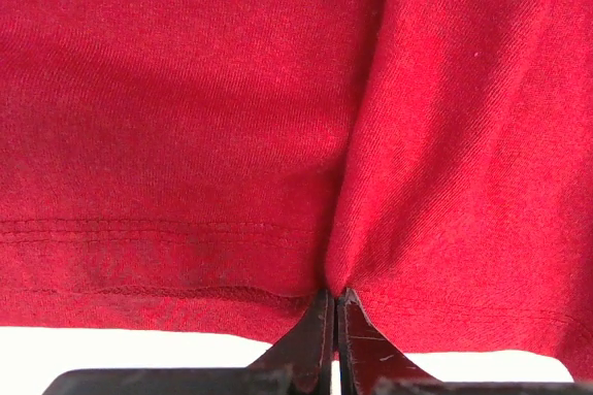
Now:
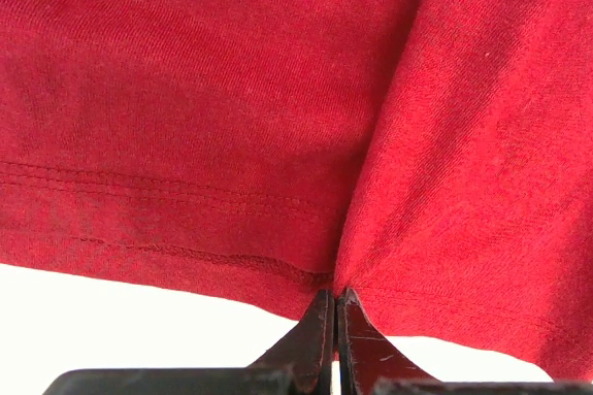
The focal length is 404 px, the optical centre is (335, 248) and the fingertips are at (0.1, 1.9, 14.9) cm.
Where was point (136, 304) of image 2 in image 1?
[103, 349]
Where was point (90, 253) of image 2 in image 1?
[45, 303]
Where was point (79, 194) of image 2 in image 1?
[21, 244]
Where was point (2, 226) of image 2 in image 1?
out of view
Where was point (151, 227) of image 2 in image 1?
[106, 269]
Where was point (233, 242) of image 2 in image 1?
[198, 275]
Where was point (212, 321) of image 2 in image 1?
[189, 355]
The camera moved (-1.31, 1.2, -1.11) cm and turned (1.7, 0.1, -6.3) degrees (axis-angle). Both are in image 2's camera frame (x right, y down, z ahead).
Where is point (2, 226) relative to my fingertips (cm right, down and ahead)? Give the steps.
Match in image 1: out of view, so can't triangulate
Depth by eye ~ 13.5 cm
Right of the camera ~ -11.3 cm
Down from the camera ~ -0.7 cm
From the fingertips = (right, down, depth) - fingertips = (-11.3, -0.7, 13.5) - (0.1, 1.9, 14.9) = (-11.4, -2.6, -1.4) cm
Would closing now pinch that exact spot? no
